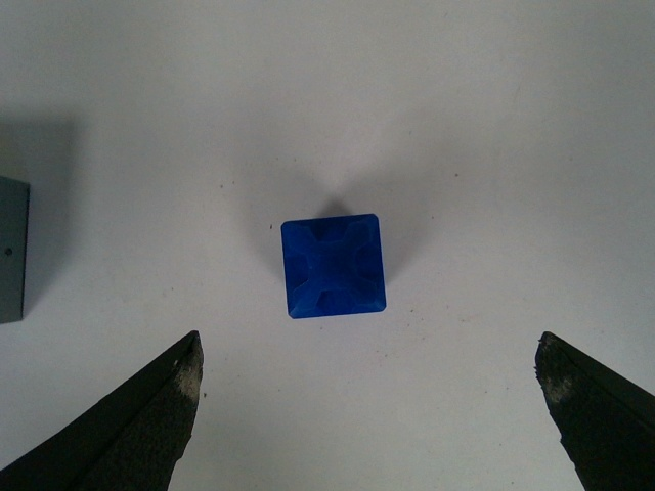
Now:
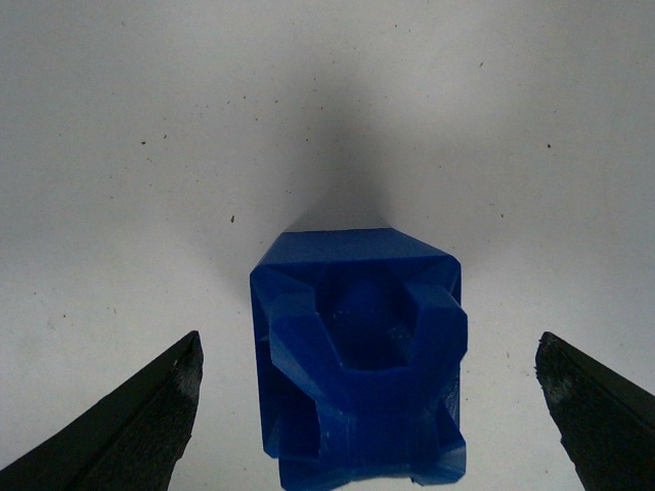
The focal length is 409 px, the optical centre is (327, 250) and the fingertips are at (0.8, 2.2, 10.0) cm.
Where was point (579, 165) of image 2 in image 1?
[477, 185]
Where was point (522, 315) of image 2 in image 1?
[453, 280]
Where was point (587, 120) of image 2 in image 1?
[478, 159]
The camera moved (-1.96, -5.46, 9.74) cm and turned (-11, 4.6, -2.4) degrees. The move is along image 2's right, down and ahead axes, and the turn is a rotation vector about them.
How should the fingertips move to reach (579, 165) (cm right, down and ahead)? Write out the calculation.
In image 1: (477, 185)
Lens distortion: small
Without the rotation = (477, 185) rotated by (11, -4.6, 2.4) degrees = (451, 110)
Parallax in x = 451 - 579 = -128 px
Pixels from centre = 451 - 327 = 124 px
Depth = (focal length · move right - pixels from centre · move ahead) / parallax = (409 · (-1.96) - 124 · 9.74) / (-128) = (-801.64 - 1207.76) / (-128) = -2009.4 / (-128) = 15.7 cm
Right of the camera = (x - centre x) · depth / focal length = (579 - 327) · 15.7 / 409 = 9.7 cm
Down from the camera = (y - centre y) · depth / focal length = (165 - 250) · 15.7 / 409 = -3.3 cm
From the fingertips = (right, down, depth) - fingertips = (9.7, -3.3, 15.7) - (0.8, 2.2, 10.0) = (8.9, -5.5, 5.7) cm
If I closed now, would that point be between the fingertips? no
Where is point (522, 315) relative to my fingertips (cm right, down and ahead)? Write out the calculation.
In image 1: (453, 280)
Lens distortion: small
Without the rotation = (453, 280) rotated by (11, -4.6, 2.4) degrees = (418, 206)
Parallax in y = 206 - 315 = -109 px
Pixels from centre = 206 - 250 = -44 px
Depth = (focal length · move down - pixels from centre · move ahead) / parallax = (409 · (-5.46) - (-44) · 9.74) / (-109) = (-2233.14 - (-428.56)) / (-109) = -1804.58 / (-109) = 16.6 cm
Right of the camera = (x - centre x) · depth / focal length = (522 - 327) · 16.6 / 409 = 7.9 cm
Down from the camera = (y - centre y) · depth / focal length = (315 - 250) · 16.6 / 409 = 2.6 cm
From the fingertips = (right, down, depth) - fingertips = (7.9, 2.6, 16.6) - (0.8, 2.2, 10.0) = (7.1, 0.4, 6.6) cm
If I closed now, would that point be between the fingertips? no
